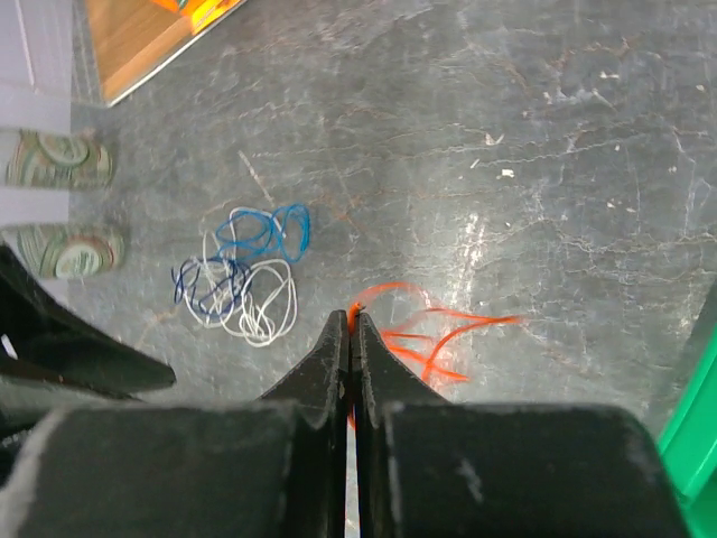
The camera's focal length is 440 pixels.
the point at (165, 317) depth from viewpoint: 51.6 centimeters
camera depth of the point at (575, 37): 25.7 centimeters
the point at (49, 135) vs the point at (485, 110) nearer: the point at (485, 110)
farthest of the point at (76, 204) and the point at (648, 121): the point at (76, 204)
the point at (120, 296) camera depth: 56.8 centimeters
